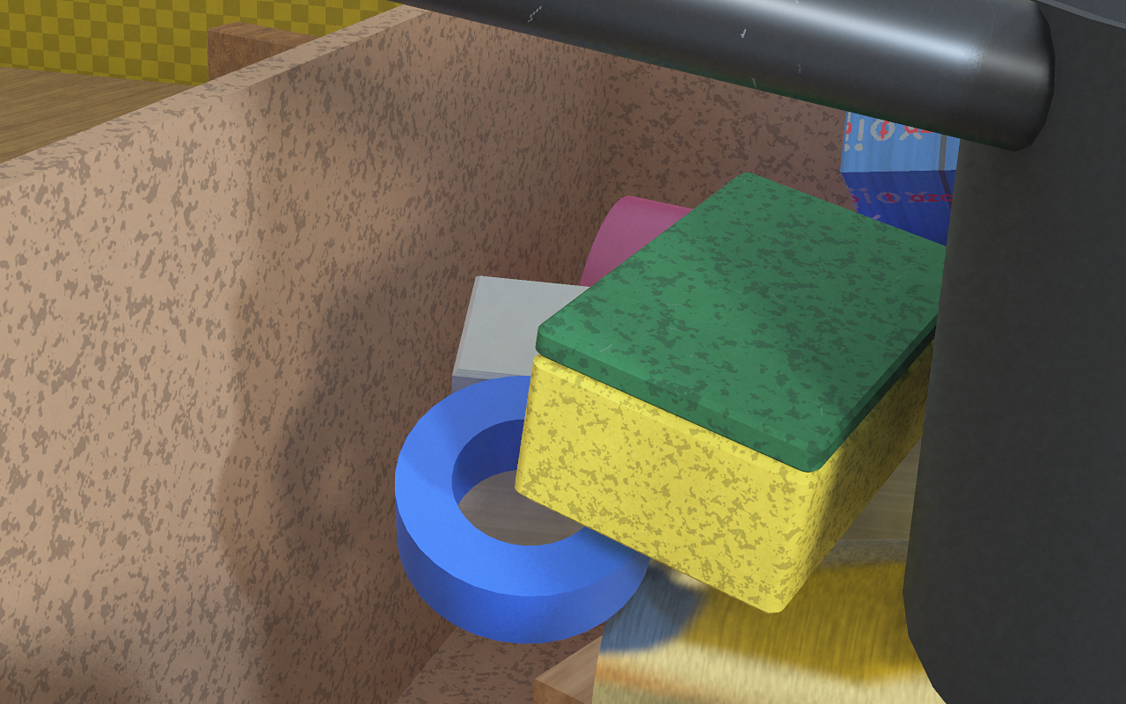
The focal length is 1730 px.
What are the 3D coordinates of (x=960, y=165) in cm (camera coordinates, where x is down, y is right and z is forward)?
(-3.1, 6.7, 28.9)

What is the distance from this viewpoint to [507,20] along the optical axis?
0.235 m

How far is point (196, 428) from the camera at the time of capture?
1.295 feet

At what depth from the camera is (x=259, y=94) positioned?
0.395 m

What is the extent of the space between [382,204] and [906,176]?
15.1 centimetres

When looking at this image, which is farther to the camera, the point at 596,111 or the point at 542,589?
the point at 596,111

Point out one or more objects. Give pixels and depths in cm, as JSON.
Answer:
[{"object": "sponge", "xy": [736, 387], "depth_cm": 30.7}]

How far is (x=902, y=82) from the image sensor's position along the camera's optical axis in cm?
24.1

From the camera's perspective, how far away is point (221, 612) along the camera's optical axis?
1.386 ft

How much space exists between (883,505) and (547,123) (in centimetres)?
23.6

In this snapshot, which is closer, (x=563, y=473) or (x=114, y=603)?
(x=563, y=473)

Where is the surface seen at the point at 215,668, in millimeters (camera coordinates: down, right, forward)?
(78, -86, 425)

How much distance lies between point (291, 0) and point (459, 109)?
3408 mm

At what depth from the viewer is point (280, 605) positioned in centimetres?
45.4

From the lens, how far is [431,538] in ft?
1.148

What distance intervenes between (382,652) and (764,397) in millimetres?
256

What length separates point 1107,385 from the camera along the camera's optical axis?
0.238m
